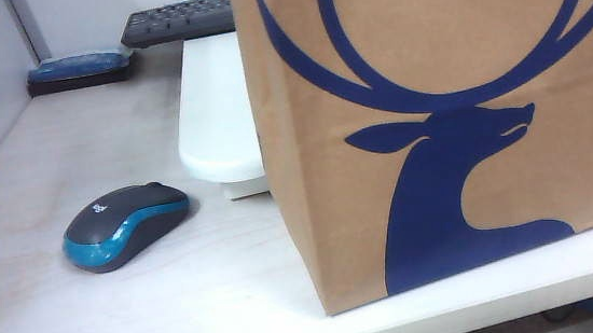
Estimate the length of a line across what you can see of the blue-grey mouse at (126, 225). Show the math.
Physical size ≈ 4.8 cm
Edge pixels: (105, 195), (142, 248)
Apparent size = √((142 − 105)² + (248 − 195)²) = 65 px
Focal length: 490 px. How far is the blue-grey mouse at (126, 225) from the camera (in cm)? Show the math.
Distance = focal length × physical size / apparent size = 490 × 4.8 / 65 = 36.2 cm
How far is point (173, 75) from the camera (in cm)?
66.7
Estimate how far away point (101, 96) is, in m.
0.633
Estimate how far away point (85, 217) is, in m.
0.350
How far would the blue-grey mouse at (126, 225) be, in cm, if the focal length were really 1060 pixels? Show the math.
Distance = focal length × physical size / apparent size = 1060 × 4.8 / 65 = 78.3 cm
